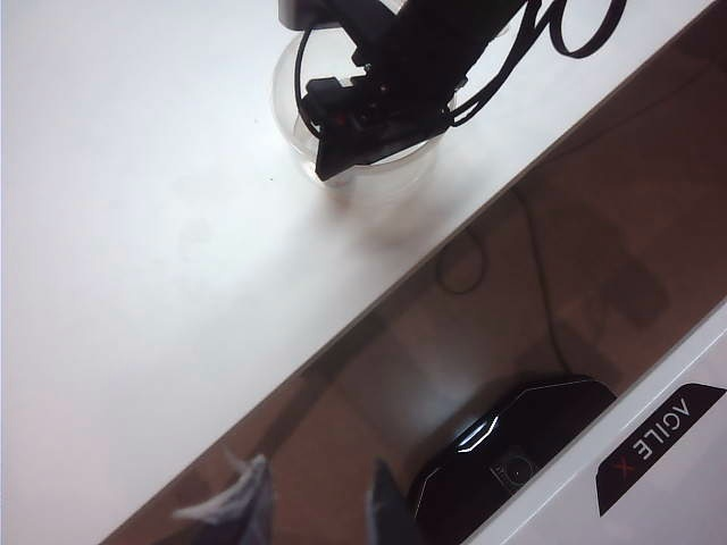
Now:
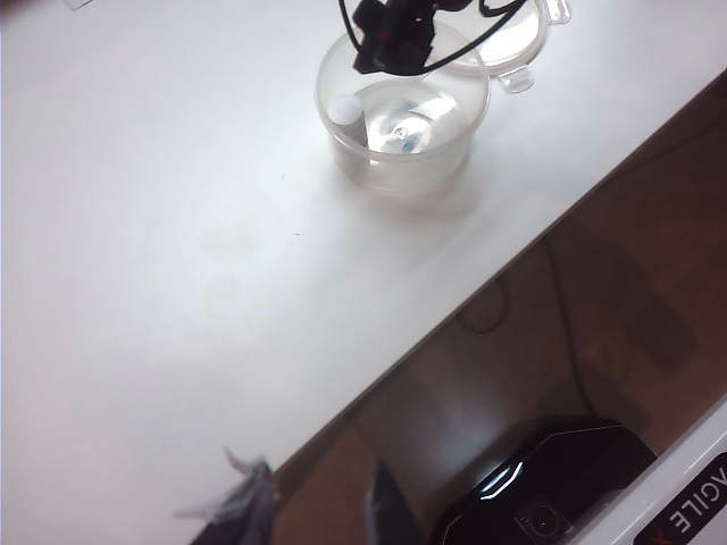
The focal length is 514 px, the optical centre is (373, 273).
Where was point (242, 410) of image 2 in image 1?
[218, 353]
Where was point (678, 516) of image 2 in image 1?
[641, 444]
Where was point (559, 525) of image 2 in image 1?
[533, 474]
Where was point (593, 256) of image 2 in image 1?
[569, 217]
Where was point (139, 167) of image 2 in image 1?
[107, 114]
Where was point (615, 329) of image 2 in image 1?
[589, 289]
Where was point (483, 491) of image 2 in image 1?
[460, 445]
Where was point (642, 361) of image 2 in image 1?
[615, 319]
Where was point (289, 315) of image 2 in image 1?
[263, 260]
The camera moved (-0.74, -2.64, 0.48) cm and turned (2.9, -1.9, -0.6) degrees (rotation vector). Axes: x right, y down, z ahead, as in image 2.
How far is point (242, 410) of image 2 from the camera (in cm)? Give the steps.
Same point in image 1: (218, 353)
Lens distortion: small
Without the rotation = (218, 353) rotated by (-2.9, 1.9, 0.6) degrees = (234, 377)
Shift in y = 377 - 410 = -33 px
Pixels from centre = 377 - 273 = 104 px
Depth = (focal length × move down - pixels from centre × move ahead) / shift = (514 × (-2.64) - 104 × 0.48) / (-33) = (-1356.96 - 49.92) / (-33) = -1406.88 / (-33) = 42.6 cm
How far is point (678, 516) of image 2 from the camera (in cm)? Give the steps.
Same point in image 1: (641, 444)
Lens distortion: small
Without the rotation = (641, 444) rotated by (-2.9, 1.9, 0.6) degrees = (666, 480)
Shift in y = 480 - 516 = -36 px
Pixels from centre = 480 - 273 = 207 px
Depth = (focal length × move down - pixels from centre × move ahead) / shift = (514 × (-2.64) - 207 × 0.48) / (-36) = (-1356.96 - 99.36) / (-36) = -1456.32 / (-36) = 40.5 cm
